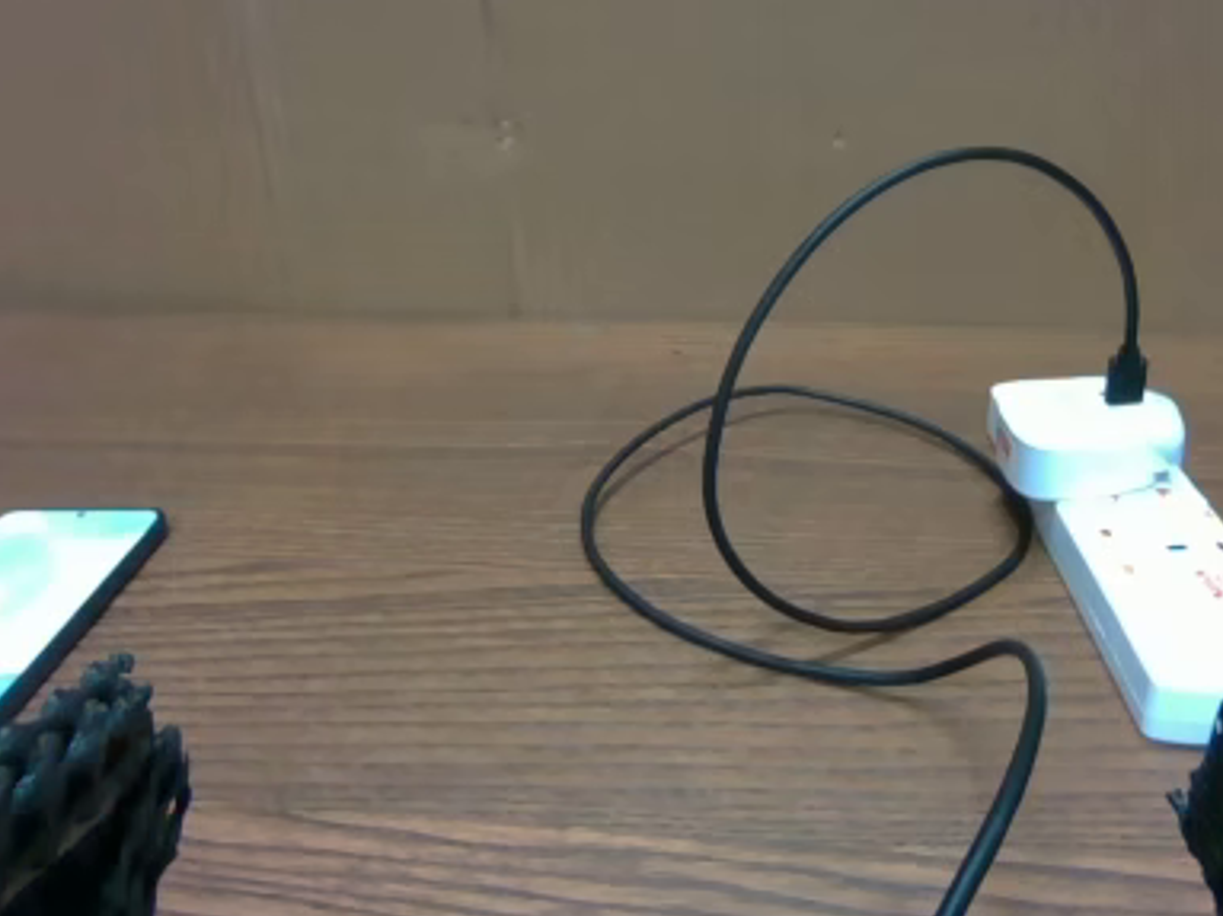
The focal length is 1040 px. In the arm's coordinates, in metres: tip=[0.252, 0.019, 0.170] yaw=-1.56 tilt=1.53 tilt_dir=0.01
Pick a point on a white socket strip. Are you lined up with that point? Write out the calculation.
White socket strip: pixel (1157, 560)
Spot straight below the gripper: below the image
Error right in the image ≈ 0.157 m
Error up in the image ≈ 0.227 m
Image right, in the arm's axes = (cos(yaw), sin(yaw)) = (cos(-1.56), sin(-1.56)) = (0.011, -1.000)
Image up, in the arm's axes = (-sin(yaw), cos(yaw)) = (1.000, 0.011)
Move = error right × image right + error up × image up = 0.157 × (0.011, -1.000) + 0.227 × (1.000, 0.011) = (0.229, -0.155) m
New position = tip + move = (0.252, 0.019) + (0.229, -0.155) = (0.481, -0.136) m
Distance to move = √(0.229² + (-0.155)²) = 0.277 m
Lined up (within 0.02 m)? 0.277 ≥ 0.02, so no
